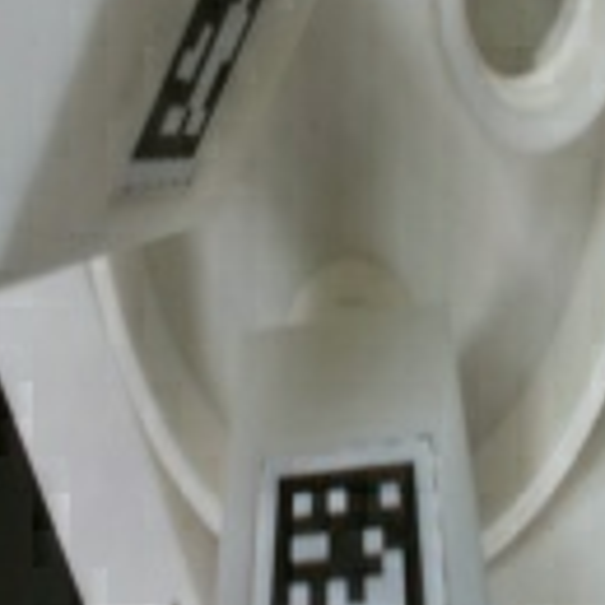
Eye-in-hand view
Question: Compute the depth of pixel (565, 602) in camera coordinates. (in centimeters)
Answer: 13.8 cm.

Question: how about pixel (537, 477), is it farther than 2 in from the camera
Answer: Yes.

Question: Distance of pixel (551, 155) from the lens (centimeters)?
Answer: 14.5 cm.

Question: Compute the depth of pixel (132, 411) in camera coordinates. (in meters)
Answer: 0.136 m.

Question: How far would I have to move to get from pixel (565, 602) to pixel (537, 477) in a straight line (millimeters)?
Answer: 15 mm.

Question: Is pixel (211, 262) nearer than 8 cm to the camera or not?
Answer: No.

